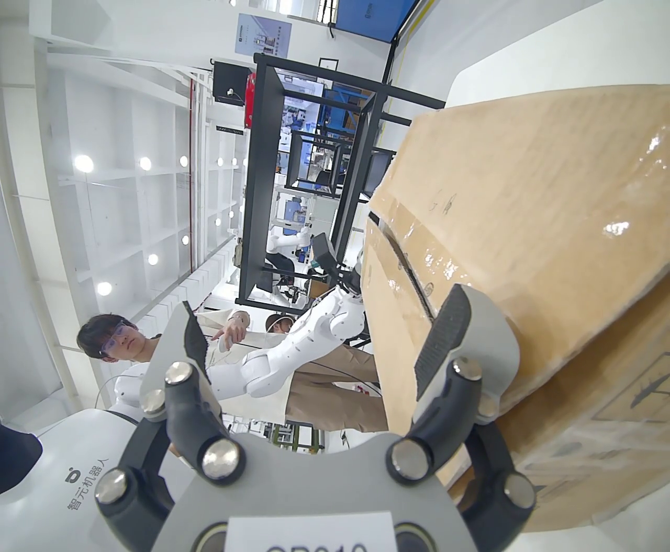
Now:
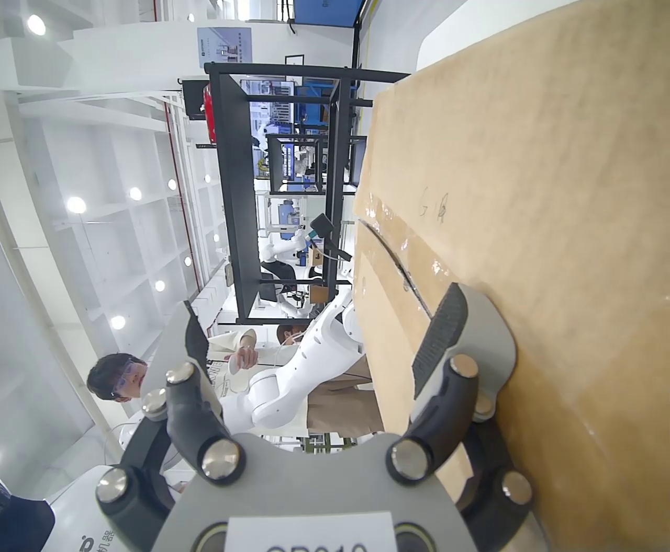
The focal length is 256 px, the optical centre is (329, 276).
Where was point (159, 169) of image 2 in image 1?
[174, 144]
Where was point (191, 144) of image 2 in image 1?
[210, 125]
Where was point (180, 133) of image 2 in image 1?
[201, 112]
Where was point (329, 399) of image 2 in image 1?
[310, 390]
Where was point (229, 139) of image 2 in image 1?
[261, 128]
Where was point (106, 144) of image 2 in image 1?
[126, 109]
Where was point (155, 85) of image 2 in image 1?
[186, 61]
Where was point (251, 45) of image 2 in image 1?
[289, 41]
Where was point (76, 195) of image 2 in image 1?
[86, 154]
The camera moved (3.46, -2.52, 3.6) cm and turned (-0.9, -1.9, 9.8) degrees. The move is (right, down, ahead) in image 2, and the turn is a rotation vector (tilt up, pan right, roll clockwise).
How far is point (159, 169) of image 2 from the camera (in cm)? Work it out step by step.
Match in image 1: (174, 144)
Lens distortion: too large to triangulate
Estimated depth ≈ 529.5 cm
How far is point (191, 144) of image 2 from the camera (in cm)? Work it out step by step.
Match in image 1: (210, 125)
Lens distortion: too large to triangulate
Estimated depth ≈ 512.4 cm
